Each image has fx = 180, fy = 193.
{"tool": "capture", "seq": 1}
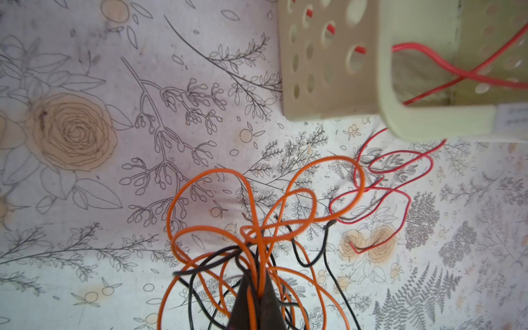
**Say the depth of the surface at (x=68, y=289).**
11.0 cm.

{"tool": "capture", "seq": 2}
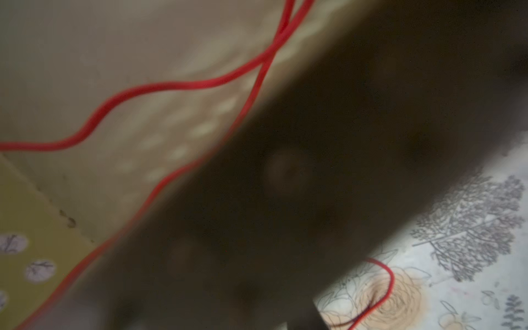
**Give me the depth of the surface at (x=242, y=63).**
8.2 cm.

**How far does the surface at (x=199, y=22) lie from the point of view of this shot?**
8.0 cm.

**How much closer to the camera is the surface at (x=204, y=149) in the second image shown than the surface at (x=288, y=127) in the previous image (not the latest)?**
5.1 cm.

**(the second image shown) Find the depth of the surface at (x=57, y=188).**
9.1 cm.

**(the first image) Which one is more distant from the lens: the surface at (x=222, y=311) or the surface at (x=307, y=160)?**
The surface at (x=307, y=160).

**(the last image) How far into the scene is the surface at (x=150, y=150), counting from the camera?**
8.8 cm.

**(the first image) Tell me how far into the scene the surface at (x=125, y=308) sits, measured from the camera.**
12.2 cm.

